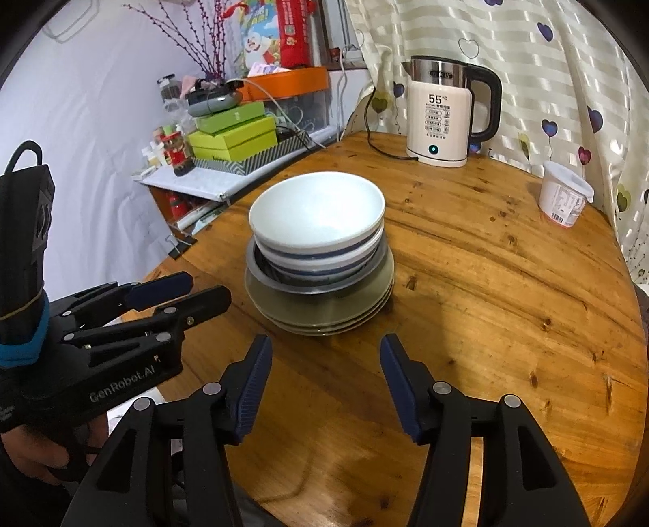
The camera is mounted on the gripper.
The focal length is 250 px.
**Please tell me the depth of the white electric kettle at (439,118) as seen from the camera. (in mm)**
About 375 millimeters.

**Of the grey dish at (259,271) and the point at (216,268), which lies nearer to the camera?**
The grey dish at (259,271).

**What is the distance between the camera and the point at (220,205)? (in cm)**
About 93.0 centimeters.

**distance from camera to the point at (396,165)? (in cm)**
About 45.8 centimeters.

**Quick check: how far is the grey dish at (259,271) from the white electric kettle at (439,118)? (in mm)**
About 444 millimeters.

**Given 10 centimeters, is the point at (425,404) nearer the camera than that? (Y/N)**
Y.

